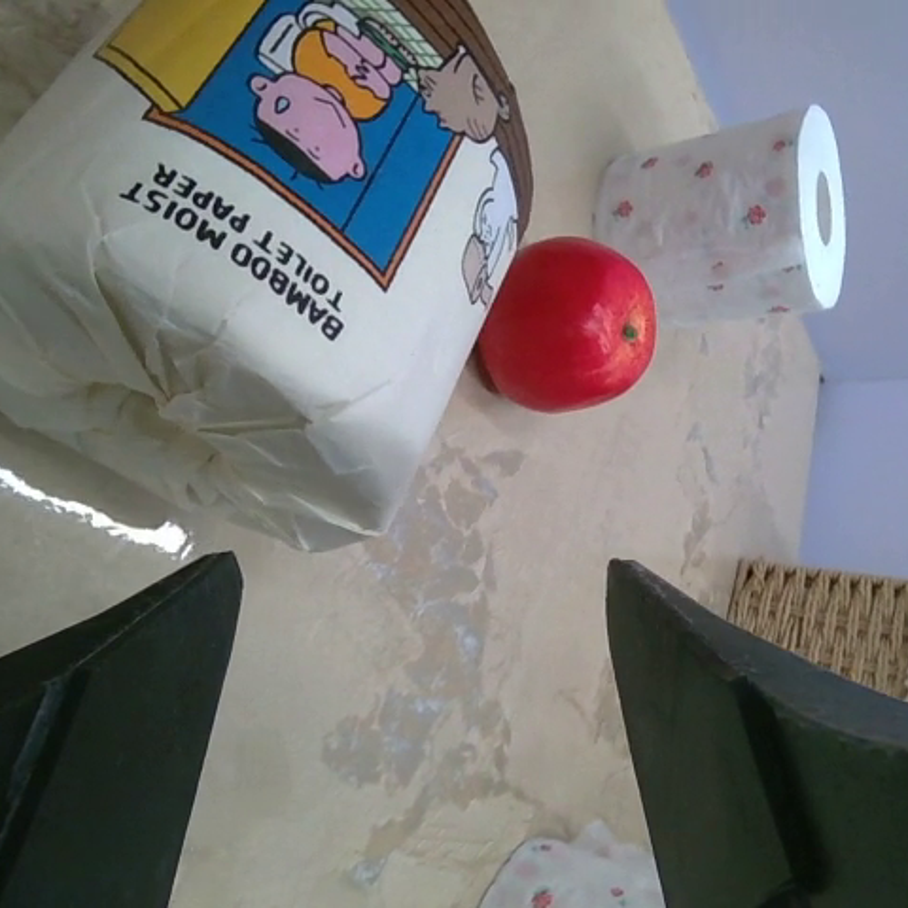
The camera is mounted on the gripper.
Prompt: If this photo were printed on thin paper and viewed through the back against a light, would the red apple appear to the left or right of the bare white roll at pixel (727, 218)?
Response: Right.

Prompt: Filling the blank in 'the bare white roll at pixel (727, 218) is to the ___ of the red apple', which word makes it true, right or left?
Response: Right.

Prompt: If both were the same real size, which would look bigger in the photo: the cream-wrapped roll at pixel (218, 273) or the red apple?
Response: The cream-wrapped roll.

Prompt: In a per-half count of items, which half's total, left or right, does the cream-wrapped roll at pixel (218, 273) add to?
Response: Left.

